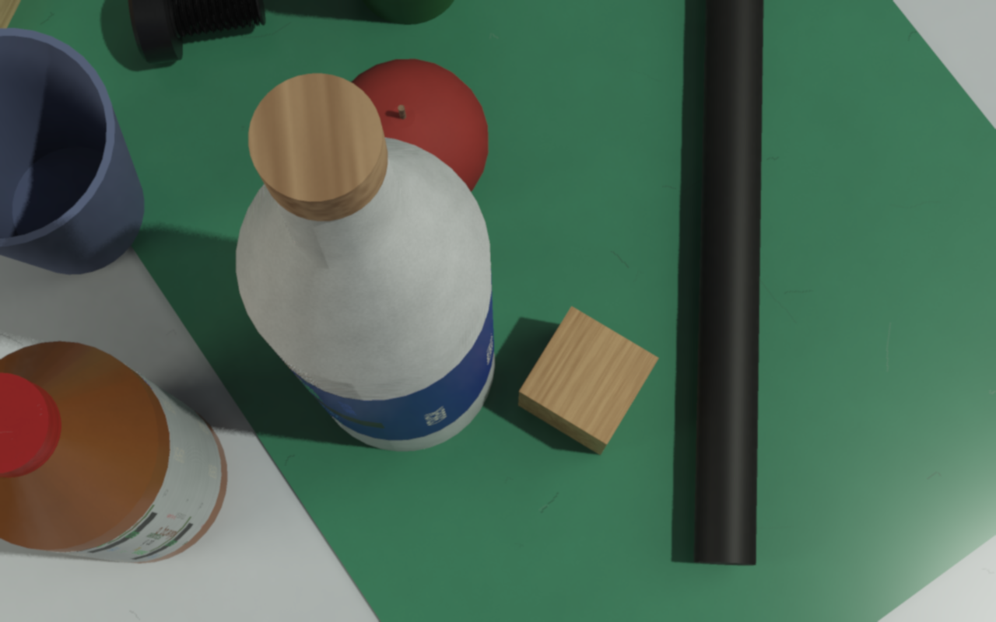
Input: Of the bottle near (x=366, y=267) and the block near (x=586, y=380), which is a longer way from the camera?
Output: the block
Input: whether the cup near (x=61, y=160) is farther from the viewer than point (x=179, y=457)
Reply YES or NO.
Output: YES
Input: Guess how far point (x=483, y=206) is from the lens. (in cm)
Output: 64.4 cm
Input: Please report the distance between the lens and point (x=727, y=445). (in cm)
Output: 59.8 cm
Input: the depth at point (x=838, y=355) in cm?
Output: 63.1 cm
Input: Find the depth of point (x=848, y=238). (in cm)
Output: 64.1 cm
Input: From this vantage point, how far off is point (x=399, y=124) in cm?
Output: 58.8 cm
